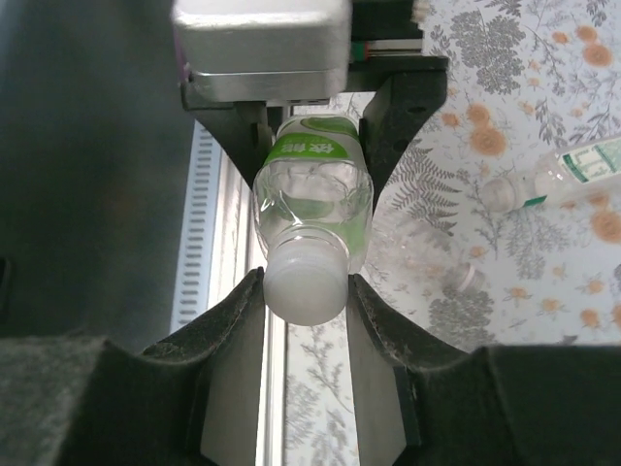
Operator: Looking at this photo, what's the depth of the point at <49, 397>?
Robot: approximately 3.1 centimeters
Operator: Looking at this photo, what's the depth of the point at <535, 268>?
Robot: approximately 43.5 centimeters
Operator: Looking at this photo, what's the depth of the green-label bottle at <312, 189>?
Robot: approximately 16.7 centimeters
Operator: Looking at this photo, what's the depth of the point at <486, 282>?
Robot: approximately 43.3 centimeters
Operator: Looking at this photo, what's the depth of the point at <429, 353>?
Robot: approximately 7.2 centimeters
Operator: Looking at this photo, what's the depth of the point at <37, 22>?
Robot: approximately 59.6 centimeters
